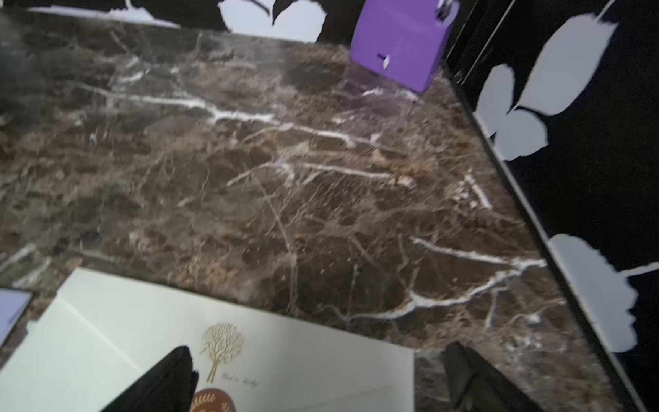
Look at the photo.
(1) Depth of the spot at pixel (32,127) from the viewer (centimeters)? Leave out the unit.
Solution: 20.5
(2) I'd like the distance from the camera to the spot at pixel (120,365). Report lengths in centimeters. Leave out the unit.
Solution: 13.6
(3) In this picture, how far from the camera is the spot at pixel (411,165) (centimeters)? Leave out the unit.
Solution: 26.0
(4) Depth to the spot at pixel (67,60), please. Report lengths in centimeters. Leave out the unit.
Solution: 25.3
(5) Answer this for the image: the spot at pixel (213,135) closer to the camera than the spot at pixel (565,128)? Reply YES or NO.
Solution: YES
